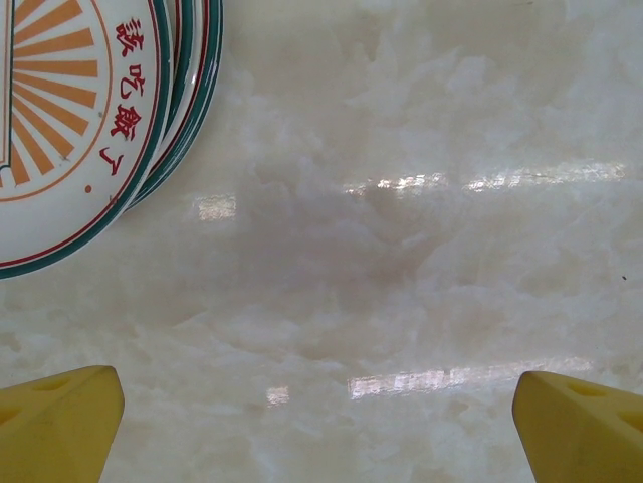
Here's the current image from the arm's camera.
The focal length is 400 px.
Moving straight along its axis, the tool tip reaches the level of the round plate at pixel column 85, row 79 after 106 mm.
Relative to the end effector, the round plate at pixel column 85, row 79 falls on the left.
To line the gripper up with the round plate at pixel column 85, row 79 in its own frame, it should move 97 mm to the left and 62 mm up.
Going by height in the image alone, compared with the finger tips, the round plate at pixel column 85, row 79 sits higher.
